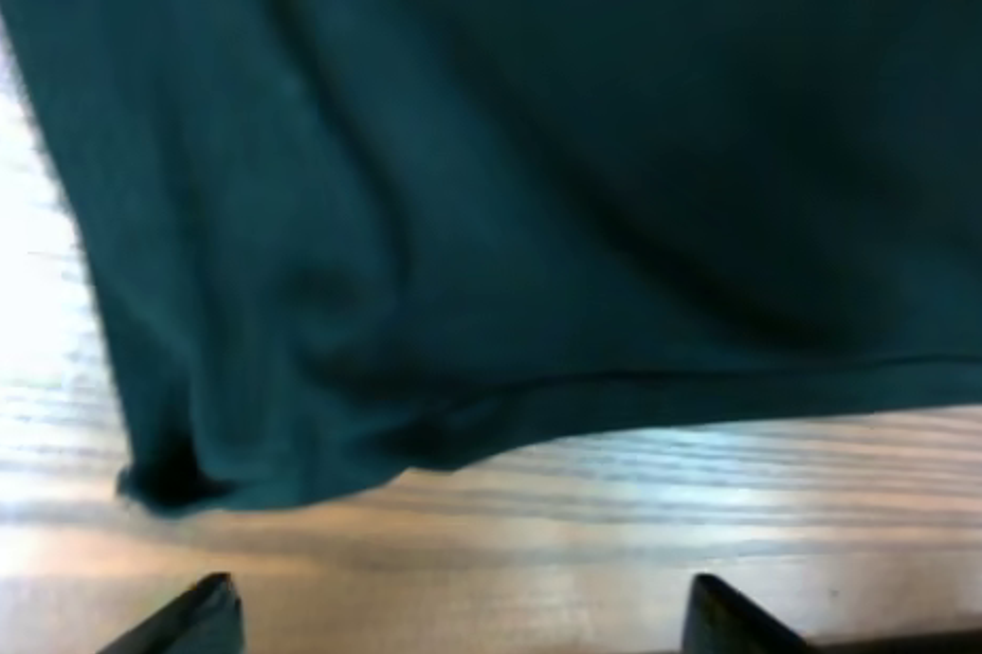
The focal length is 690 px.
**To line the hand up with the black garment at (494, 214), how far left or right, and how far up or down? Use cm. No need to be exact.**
right 1 cm / up 3 cm

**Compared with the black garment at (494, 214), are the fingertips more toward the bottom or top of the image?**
bottom

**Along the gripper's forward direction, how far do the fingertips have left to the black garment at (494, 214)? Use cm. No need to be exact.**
11 cm

